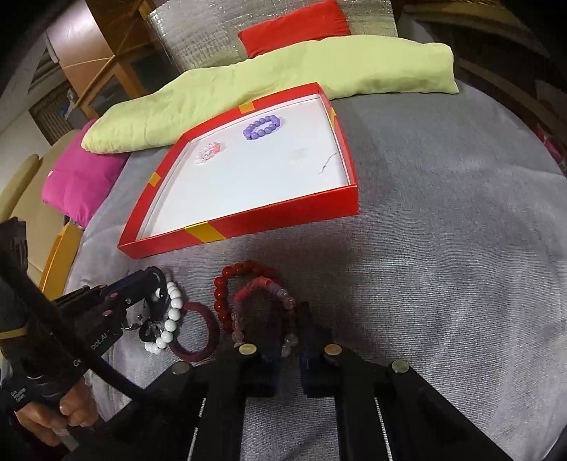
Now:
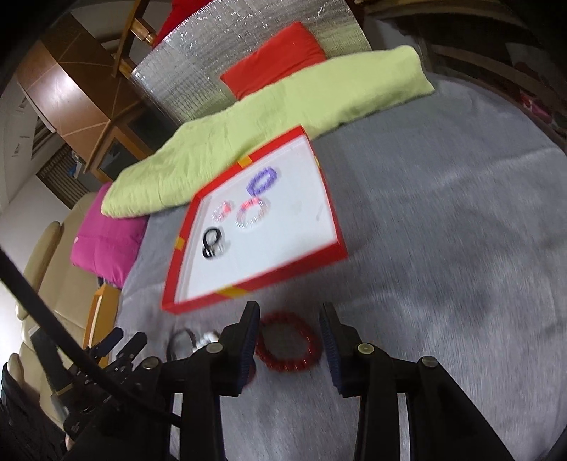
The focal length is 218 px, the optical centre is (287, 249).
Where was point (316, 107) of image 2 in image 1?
[338, 70]
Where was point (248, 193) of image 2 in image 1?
[244, 137]
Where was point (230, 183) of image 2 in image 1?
[226, 126]
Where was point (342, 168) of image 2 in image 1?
[356, 129]
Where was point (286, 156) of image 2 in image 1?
[293, 109]
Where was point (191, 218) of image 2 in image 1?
[174, 156]
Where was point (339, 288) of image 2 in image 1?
[344, 246]
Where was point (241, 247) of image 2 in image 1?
[224, 187]
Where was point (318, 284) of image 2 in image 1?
[317, 237]
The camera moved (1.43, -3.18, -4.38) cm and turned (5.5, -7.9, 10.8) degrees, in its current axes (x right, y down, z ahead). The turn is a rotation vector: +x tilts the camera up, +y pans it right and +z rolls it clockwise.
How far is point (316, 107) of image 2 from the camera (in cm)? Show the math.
Match in image 1: (338, 70)
Lens distortion: too large to triangulate
Estimated depth: about 32.4 cm
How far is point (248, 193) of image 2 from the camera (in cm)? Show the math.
Match in image 1: (244, 137)
Lens distortion: too large to triangulate
Estimated depth: about 34.4 cm
